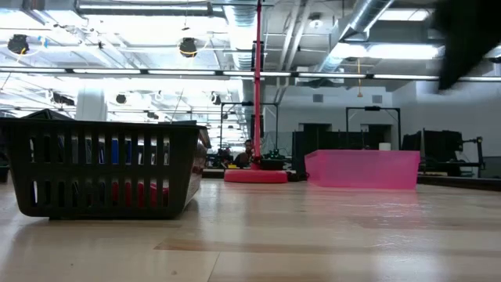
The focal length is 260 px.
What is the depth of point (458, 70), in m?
0.19
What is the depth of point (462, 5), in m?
0.18
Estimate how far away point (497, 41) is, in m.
0.17
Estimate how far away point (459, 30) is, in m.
0.18
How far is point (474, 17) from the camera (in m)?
0.18
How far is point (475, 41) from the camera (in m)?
0.18
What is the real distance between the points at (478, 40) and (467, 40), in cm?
0.6
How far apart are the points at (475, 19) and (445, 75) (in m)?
0.04
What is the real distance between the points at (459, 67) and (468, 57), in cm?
0.8
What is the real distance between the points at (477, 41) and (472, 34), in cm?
0.5
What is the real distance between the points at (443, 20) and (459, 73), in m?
0.07
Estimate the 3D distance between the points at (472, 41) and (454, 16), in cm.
6.8
